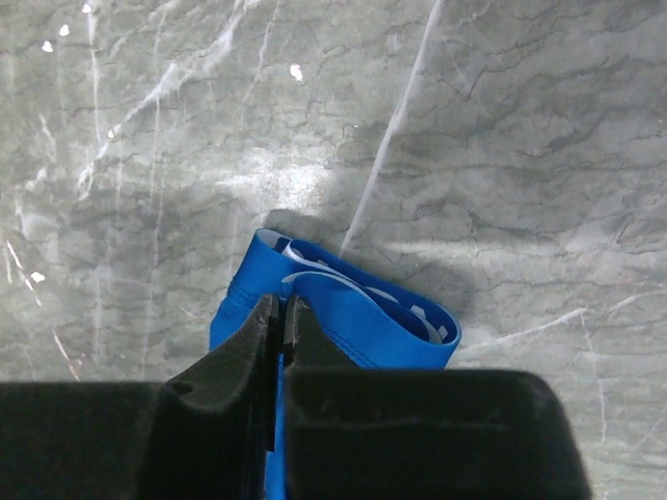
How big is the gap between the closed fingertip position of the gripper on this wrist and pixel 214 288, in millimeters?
61

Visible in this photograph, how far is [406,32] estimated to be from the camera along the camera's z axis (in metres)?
0.127

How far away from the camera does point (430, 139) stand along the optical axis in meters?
0.141

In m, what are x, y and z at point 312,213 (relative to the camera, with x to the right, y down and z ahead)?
(-0.008, -0.013, 0.164)

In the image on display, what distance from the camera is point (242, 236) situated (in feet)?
0.584

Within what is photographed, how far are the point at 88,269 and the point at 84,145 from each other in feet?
0.218

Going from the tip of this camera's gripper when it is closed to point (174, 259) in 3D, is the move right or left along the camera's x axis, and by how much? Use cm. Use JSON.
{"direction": "left", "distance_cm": 5.5}

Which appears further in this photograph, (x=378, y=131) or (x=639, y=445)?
(x=639, y=445)

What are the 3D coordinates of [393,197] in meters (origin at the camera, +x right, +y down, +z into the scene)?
(0.020, -0.018, 0.154)

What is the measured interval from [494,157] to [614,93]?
0.109 ft

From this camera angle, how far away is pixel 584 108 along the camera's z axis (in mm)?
127

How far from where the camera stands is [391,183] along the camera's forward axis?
0.497ft

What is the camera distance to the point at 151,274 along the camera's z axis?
201 mm

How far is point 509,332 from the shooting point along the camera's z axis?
0.172m

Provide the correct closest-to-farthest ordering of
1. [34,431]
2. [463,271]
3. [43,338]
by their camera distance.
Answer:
[34,431]
[463,271]
[43,338]

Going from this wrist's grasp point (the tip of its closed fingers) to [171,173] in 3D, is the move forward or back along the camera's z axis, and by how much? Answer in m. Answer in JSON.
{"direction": "forward", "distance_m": 0.021}

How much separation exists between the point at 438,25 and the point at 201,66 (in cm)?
7.5

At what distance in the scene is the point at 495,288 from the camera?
16.3 cm

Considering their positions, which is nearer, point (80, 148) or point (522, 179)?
point (522, 179)

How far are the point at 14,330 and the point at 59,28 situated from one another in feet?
0.620

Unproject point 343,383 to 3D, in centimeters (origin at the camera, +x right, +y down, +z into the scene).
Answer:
(0.1, 1.0, 3.4)

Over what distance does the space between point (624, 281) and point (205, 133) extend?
148mm

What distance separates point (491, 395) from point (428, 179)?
11.9 centimetres

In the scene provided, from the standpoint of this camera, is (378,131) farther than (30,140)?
No

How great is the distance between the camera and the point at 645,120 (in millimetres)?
125

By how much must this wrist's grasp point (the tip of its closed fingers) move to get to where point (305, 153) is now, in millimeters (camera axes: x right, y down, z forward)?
(5, -51, 4)

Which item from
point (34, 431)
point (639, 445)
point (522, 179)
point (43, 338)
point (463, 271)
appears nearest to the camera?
point (34, 431)
